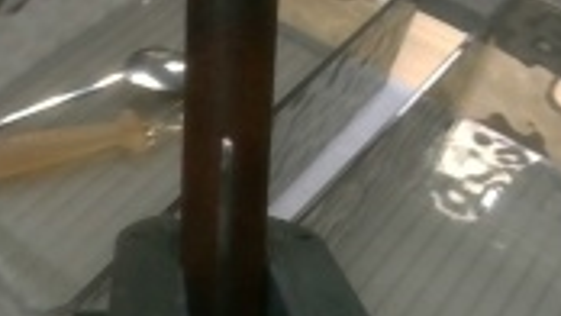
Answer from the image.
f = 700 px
depth of the spot at pixel (207, 266)
~0.077 metres
depth of the spot at pixel (488, 188)
~0.361 metres
depth of the light wooden-handled utensil near (82, 137)
~0.317 metres
depth of the dark brown handle near (230, 33)
~0.072 metres
depth of the spot at pixel (391, 224)
~0.334 metres
depth of the spot at pixel (552, 20)
~0.341 metres
